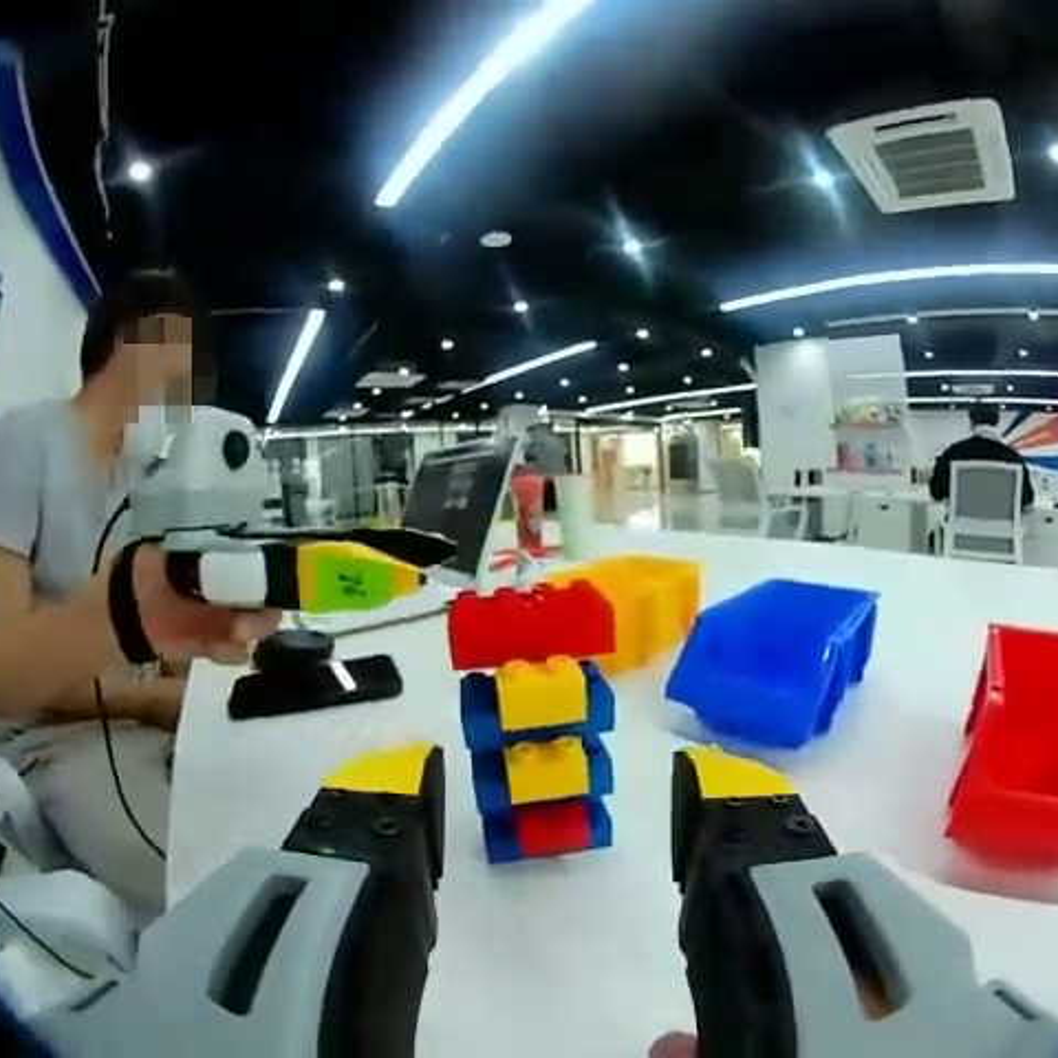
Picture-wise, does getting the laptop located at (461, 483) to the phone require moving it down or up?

Down.

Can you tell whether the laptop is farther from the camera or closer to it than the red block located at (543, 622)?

Farther.

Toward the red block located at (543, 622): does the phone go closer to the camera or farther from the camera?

Closer.

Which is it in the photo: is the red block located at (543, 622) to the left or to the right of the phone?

Right.

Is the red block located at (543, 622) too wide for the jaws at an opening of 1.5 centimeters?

Yes.

